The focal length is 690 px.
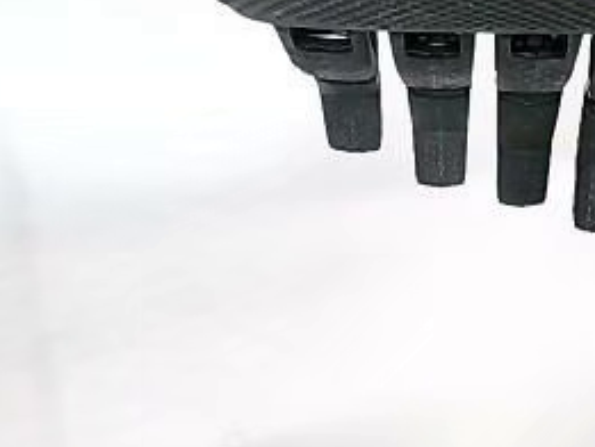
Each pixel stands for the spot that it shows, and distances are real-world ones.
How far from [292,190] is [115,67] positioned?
20.0 centimetres

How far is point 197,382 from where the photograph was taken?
66.0cm

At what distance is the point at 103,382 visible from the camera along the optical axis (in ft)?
2.00

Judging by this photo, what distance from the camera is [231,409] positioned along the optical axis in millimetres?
682

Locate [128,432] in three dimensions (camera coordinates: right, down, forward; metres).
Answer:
(-0.134, 0.173, 0.622)

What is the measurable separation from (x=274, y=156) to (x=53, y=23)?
217 mm

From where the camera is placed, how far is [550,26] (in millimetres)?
80

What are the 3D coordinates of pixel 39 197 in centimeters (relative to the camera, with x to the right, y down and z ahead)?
(-18.4, -2.0, 57.7)

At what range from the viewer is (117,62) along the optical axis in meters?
0.61

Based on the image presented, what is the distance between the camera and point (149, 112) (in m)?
0.63

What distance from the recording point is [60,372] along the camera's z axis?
23.14 inches

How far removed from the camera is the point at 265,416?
705 millimetres

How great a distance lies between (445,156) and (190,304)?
0.50 metres

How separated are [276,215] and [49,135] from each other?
8.51 inches

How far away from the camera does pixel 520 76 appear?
125 mm

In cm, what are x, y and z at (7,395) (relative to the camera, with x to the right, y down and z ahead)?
(-20.3, 12.5, 56.7)
